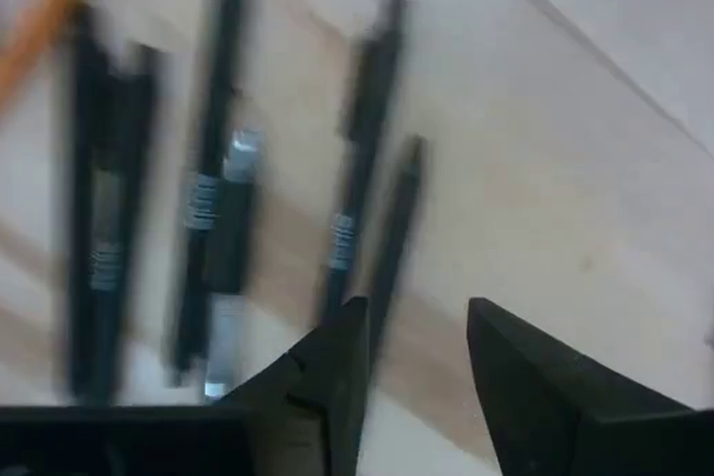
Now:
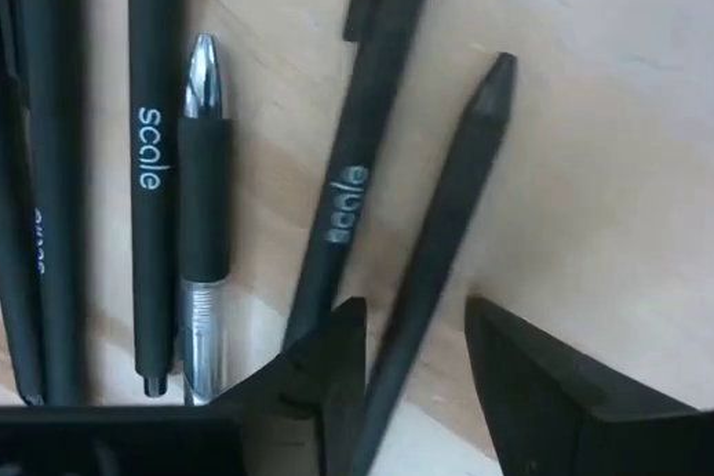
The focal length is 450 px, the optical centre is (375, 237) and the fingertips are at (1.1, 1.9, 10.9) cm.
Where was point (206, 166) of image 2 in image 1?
[237, 213]
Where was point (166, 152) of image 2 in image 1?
[209, 204]
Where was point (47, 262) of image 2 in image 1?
[101, 283]
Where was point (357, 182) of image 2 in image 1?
[347, 229]
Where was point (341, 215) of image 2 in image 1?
[337, 250]
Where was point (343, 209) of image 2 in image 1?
[339, 245]
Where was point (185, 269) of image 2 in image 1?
[214, 284]
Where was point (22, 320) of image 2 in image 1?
[73, 327]
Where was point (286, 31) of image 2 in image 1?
[299, 128]
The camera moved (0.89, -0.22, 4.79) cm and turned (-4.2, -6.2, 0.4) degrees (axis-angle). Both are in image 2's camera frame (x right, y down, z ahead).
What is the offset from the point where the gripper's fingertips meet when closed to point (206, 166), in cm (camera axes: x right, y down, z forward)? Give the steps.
Match in image 1: (237, 213)
Lens distortion: small
Without the rotation = (237, 213) rotated by (4.2, 6.2, -0.4) degrees = (288, 182)
Parallax in x = 288 - 206 = 82 px
Pixels from centre = 288 - 375 = -87 px
Depth = (focal length * move right - pixels from centre * move ahead) / parallax = (450 * 0.89 - (-87) * 4.79) / 82 = (400.5 - (-416.73)) / 82 = 817.23 / 82 = 10.0 cm
Right of the camera = (x - centre x) * depth / focal length = (206 - 375) * 10.0 / 450 = -3.8 cm
Down from the camera = (y - centre y) * depth / focal length = (166 - 237) * 10.0 / 450 = -1.6 cm
From the fingertips = (right, down, depth) - fingertips = (-3.8, -1.6, 10.0) - (1.1, 1.9, 10.9) = (-4.9, -3.5, -0.9) cm
Between the fingers? no
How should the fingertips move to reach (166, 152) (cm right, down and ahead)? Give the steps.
Match in image 1: (209, 204)
Lens distortion: small
Without the rotation = (209, 204) rotated by (4.2, 6.2, -0.4) degrees = (261, 173)
Parallax in x = 261 - 166 = 95 px
Pixels from centre = 261 - 375 = -114 px
Depth = (focal length * move right - pixels from centre * move ahead) / parallax = (450 * 0.89 - (-114) * 4.79) / 95 = (400.5 - (-546.06)) / 95 = 946.56 / 95 = 10.0 cm
Right of the camera = (x - centre x) * depth / focal length = (166 - 375) * 10.0 / 450 = -4.6 cm
Down from the camera = (y - centre y) * depth / focal length = (152 - 237) * 10.0 / 450 = -1.9 cm
From the fingertips = (right, down, depth) - fingertips = (-4.6, -1.9, 10.0) - (1.1, 1.9, 10.9) = (-5.7, -3.8, -0.9) cm
Between the fingers? no
